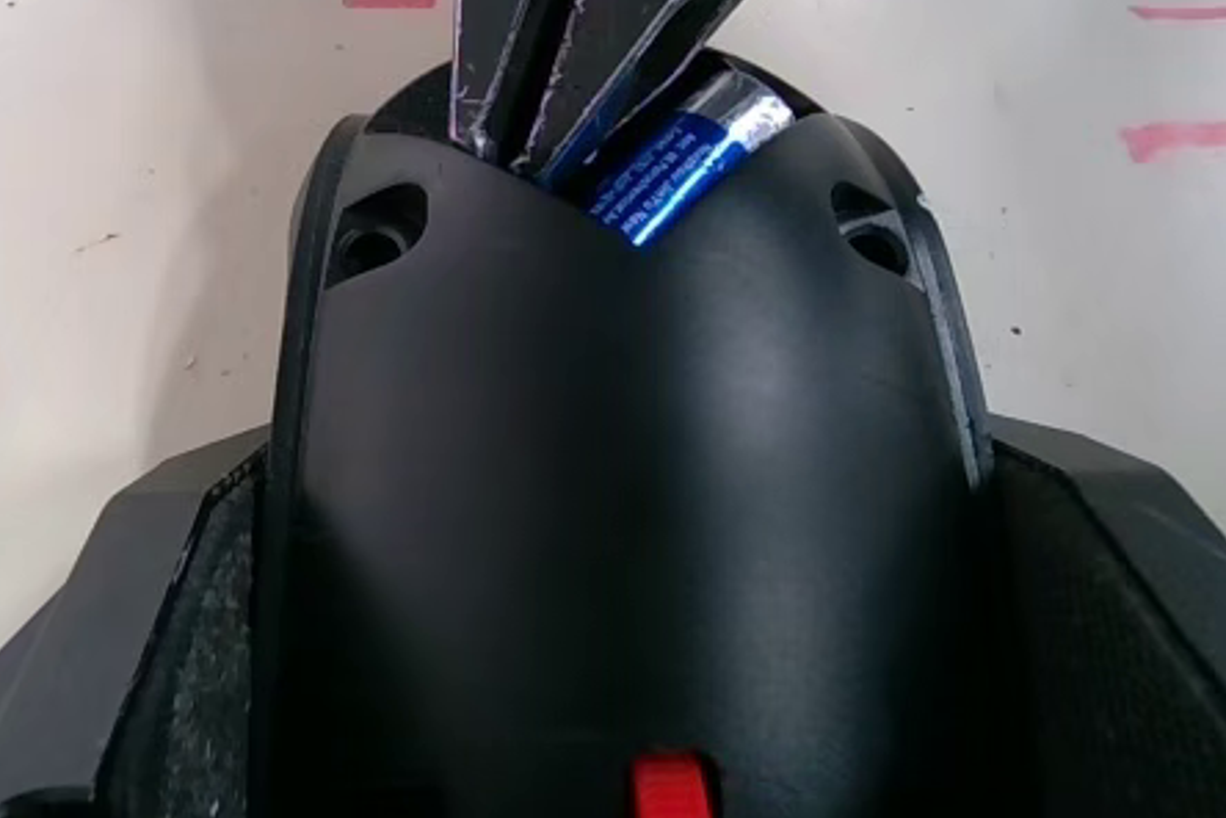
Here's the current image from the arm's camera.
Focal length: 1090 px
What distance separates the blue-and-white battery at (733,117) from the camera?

About 9.1 centimeters.

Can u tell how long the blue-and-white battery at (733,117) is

around 1.8 centimeters

